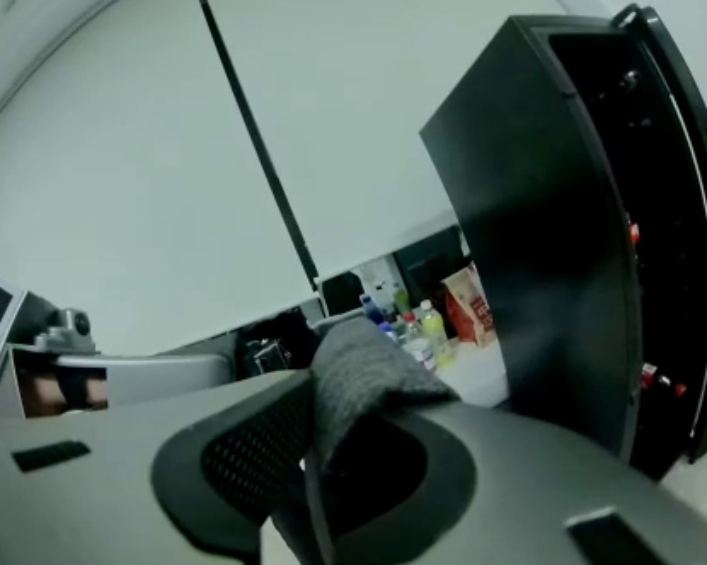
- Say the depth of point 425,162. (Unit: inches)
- 30.1 inches.
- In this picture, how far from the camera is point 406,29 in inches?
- 26.8 inches.
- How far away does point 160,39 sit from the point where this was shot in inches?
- 23.2 inches.
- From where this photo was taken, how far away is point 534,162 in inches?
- 11.2 inches.
